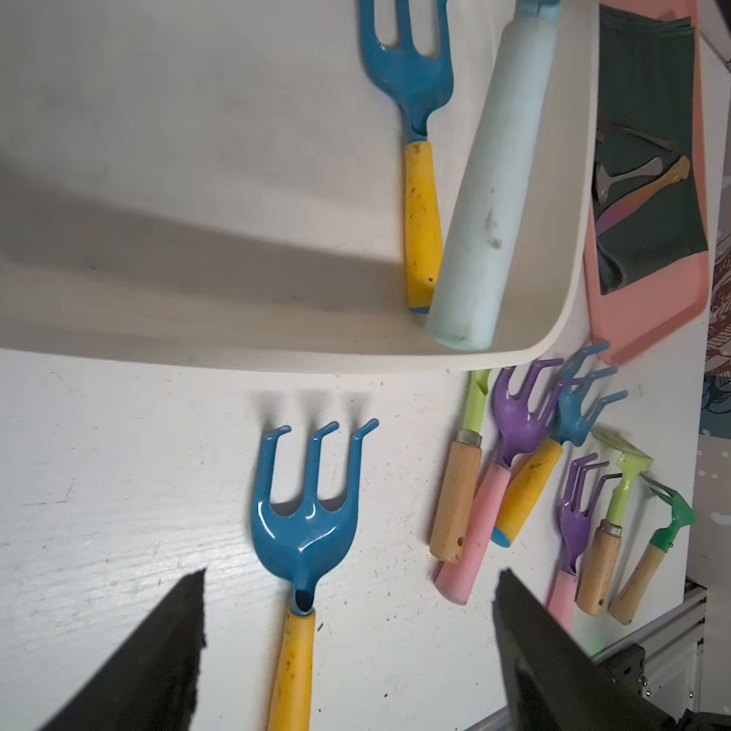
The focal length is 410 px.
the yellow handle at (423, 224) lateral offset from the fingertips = 48 mm right
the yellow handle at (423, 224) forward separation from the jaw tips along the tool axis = 208 mm
